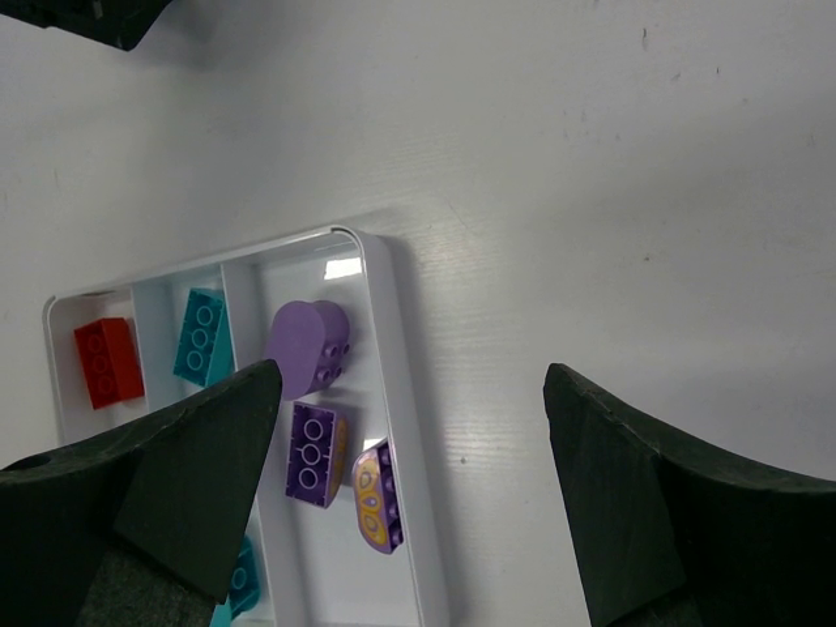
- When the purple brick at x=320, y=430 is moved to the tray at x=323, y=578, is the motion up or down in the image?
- down
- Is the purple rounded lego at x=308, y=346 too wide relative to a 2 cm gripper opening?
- yes
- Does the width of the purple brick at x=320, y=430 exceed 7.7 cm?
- no
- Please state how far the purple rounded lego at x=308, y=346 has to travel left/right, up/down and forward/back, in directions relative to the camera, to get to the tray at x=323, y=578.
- 0.1 cm right, then 16.2 cm down, then 3.8 cm forward
